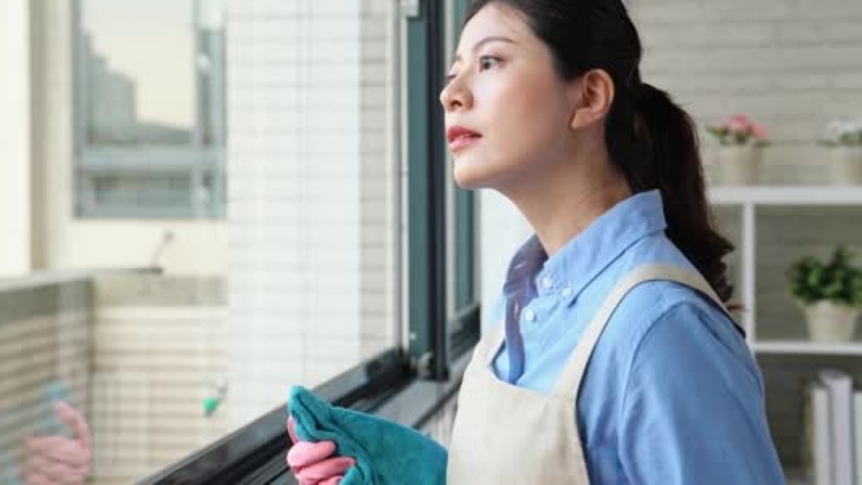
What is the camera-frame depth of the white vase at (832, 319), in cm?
337.3
